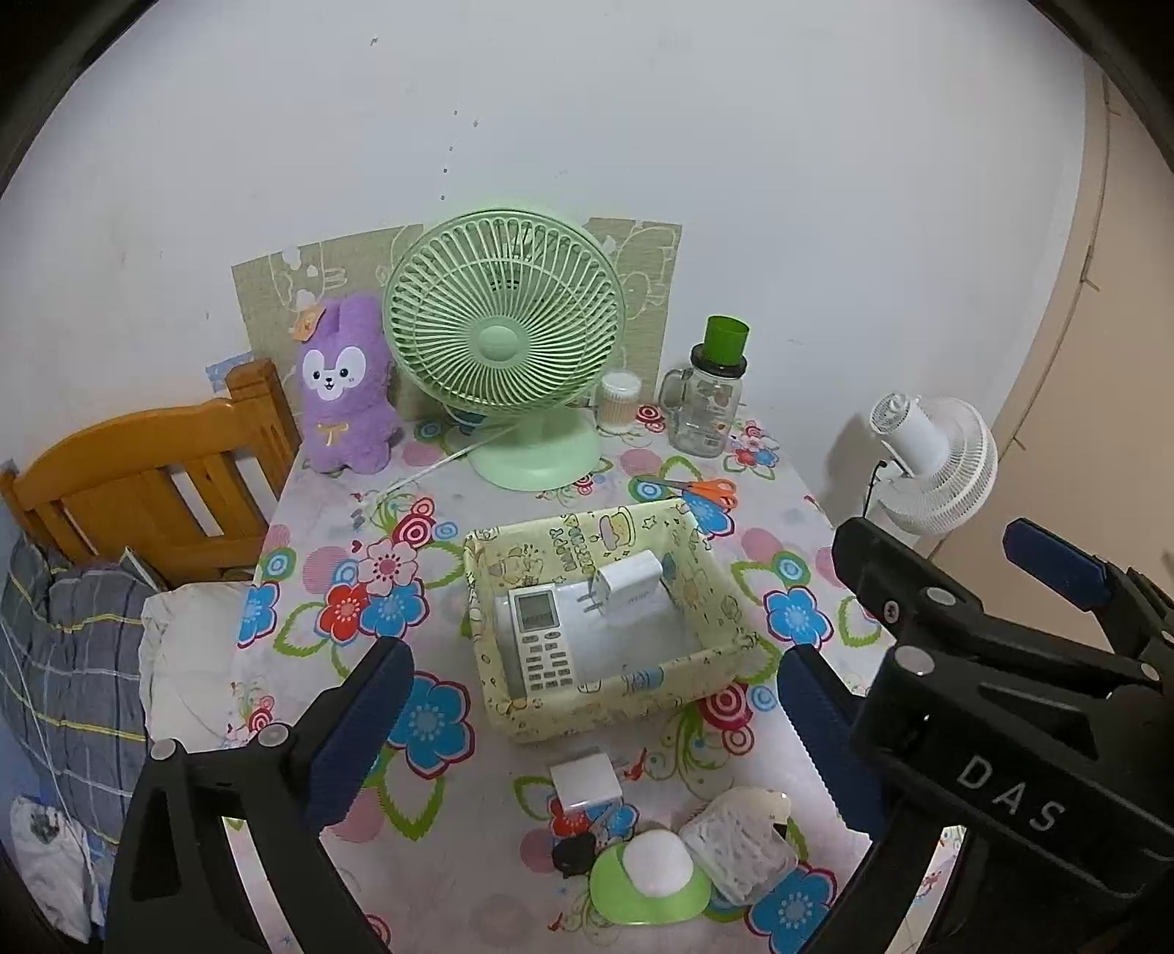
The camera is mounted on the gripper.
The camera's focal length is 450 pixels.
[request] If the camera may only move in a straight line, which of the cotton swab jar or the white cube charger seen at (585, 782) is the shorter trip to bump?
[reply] the white cube charger
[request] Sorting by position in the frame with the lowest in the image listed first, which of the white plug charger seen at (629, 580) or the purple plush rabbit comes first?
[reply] the white plug charger
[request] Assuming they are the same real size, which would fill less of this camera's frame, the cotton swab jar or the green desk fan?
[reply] the cotton swab jar
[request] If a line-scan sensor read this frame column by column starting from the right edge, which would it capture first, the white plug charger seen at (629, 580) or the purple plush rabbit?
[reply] the white plug charger
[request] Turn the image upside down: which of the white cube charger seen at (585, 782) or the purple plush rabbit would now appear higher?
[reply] the white cube charger
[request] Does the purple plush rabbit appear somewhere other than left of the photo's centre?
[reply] no
